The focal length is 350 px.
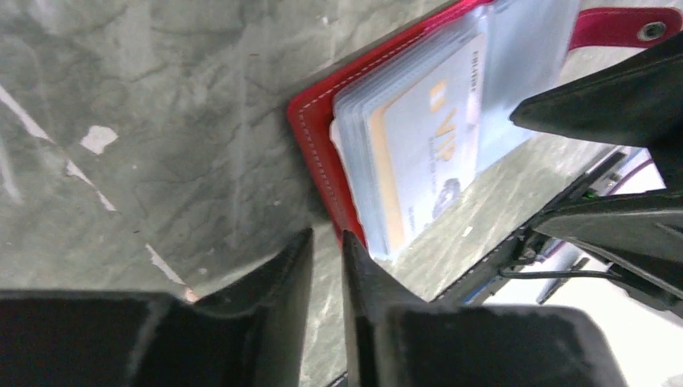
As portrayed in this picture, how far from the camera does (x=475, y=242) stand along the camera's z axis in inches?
11.54

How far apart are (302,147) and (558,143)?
254 millimetres

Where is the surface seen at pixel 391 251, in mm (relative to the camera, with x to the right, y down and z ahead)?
(25, 27, 170)

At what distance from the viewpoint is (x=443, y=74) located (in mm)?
124

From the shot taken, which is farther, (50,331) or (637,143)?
(637,143)

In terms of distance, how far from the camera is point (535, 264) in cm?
46.5

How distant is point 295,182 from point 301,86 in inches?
1.45

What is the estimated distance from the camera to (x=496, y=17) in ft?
0.431

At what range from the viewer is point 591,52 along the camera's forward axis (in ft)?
0.731

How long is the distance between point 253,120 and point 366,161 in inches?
1.64

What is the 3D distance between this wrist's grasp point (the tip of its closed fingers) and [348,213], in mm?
14

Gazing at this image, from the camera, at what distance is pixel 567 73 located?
0.717 feet

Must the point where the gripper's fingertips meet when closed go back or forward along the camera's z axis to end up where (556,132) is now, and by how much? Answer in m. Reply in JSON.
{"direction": "forward", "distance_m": 0.023}

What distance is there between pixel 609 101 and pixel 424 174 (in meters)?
0.089

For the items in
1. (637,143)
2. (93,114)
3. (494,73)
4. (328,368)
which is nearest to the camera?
(93,114)

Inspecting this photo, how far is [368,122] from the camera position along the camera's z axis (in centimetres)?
11.1

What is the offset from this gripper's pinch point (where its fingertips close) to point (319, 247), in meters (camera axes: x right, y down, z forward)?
(-0.004, 0.007, 0.013)

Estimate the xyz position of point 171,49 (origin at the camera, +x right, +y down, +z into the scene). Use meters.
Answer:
(-0.040, -0.035, 0.082)

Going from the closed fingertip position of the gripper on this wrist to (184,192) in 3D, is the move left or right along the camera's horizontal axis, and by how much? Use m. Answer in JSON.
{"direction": "left", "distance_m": 0.041}

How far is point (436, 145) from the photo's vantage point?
0.145 metres

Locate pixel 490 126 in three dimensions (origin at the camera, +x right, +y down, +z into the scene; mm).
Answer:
(75, -34, 173)

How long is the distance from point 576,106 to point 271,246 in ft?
0.492

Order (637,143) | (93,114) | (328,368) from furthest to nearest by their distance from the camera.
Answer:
1. (328,368)
2. (637,143)
3. (93,114)

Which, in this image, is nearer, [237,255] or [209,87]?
[209,87]

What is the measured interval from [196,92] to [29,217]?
50 millimetres

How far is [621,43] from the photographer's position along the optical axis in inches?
7.45

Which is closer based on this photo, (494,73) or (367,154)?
(367,154)
